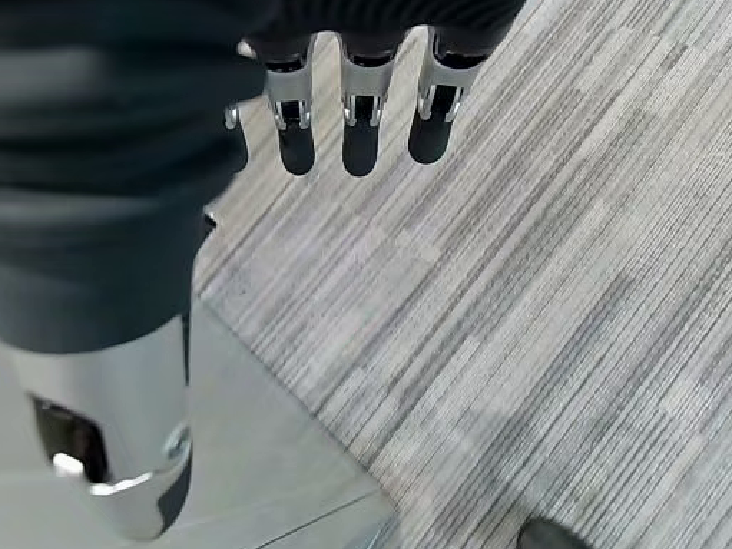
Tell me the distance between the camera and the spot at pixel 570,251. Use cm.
61.2
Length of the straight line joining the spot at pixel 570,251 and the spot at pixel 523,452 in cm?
25.5
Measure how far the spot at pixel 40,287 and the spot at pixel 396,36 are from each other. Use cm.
9.7
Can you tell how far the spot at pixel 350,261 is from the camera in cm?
68.0
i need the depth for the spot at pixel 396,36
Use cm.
11.3
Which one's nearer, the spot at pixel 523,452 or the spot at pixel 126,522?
spot at pixel 126,522
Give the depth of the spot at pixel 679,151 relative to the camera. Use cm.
61.9
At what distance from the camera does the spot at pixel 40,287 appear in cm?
5.6
